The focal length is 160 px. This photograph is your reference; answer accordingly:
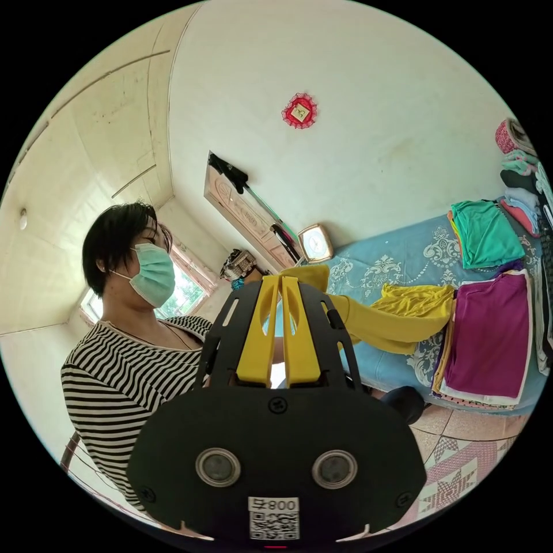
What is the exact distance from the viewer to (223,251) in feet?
12.549

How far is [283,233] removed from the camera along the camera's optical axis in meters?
1.947

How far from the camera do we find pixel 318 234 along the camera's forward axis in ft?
5.091

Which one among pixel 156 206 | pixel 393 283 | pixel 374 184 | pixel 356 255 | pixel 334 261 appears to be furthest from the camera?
pixel 156 206

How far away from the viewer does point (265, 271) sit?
11.039ft

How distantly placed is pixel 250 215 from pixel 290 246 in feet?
2.630

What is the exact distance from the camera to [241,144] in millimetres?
1251

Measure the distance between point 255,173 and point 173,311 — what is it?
3535 millimetres

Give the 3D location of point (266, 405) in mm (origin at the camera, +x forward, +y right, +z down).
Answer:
(45, -4, 41)

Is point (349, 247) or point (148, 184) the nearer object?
point (349, 247)

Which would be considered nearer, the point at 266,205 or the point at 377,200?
the point at 377,200

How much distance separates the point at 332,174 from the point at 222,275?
2876 mm

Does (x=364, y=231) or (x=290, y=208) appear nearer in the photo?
(x=364, y=231)

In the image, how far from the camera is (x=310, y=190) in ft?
4.274

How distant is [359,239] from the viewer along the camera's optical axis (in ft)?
4.496

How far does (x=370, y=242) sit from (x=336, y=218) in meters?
0.381

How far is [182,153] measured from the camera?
1.805m

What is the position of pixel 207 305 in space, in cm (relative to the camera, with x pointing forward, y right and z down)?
(354.0, -166.0, 54.0)

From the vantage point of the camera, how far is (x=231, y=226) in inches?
110.20

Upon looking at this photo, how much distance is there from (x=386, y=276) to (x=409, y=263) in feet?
0.517

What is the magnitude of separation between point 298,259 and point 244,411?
6.775 ft

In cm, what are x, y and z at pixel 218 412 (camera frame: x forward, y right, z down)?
(4.1, -2.0, 4.3)

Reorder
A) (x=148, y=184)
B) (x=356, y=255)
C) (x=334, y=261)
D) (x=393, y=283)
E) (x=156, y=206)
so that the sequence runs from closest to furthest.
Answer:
(x=393, y=283), (x=356, y=255), (x=334, y=261), (x=148, y=184), (x=156, y=206)
